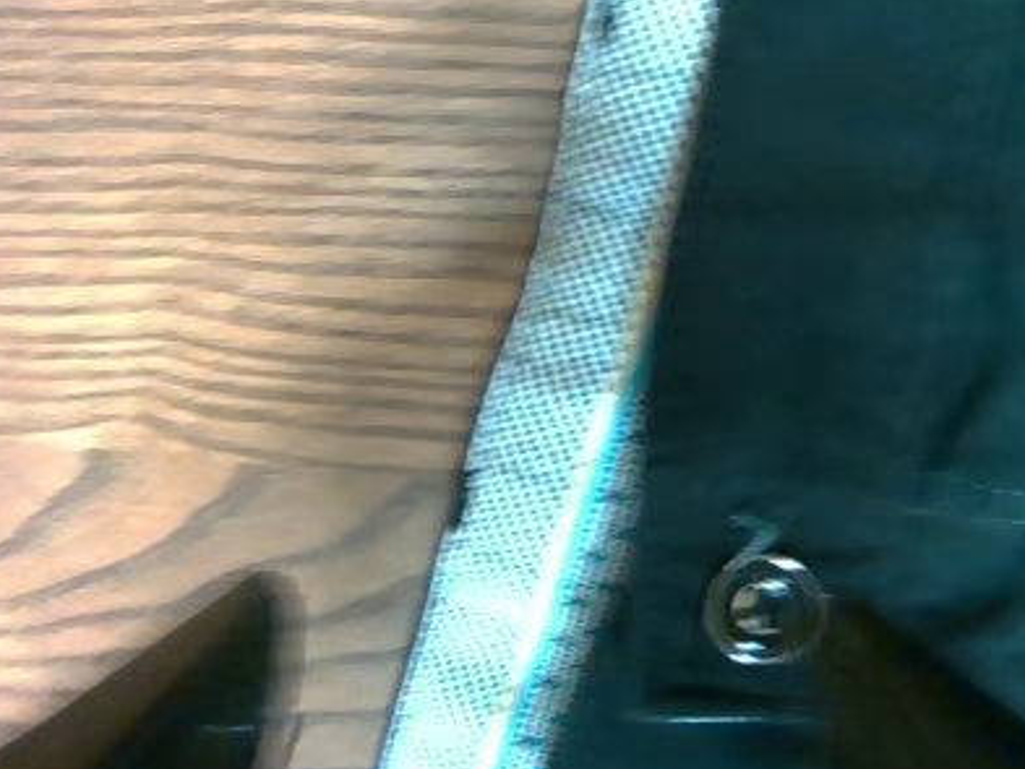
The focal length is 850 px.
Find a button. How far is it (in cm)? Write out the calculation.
Position in the image: (765, 595)
Endpoints: (705, 607), (825, 607)
Size in pixels = 825 - 705 = 120 px
True size: about 1.9 cm
Distance = focal length * true size / size in pixels = 850 * 1.9 / 120 = 13.5 cm
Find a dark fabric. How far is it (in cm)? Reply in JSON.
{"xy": [1018, 361], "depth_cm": 12.8}
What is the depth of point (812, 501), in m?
0.136
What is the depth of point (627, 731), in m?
0.149
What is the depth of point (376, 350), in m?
0.144
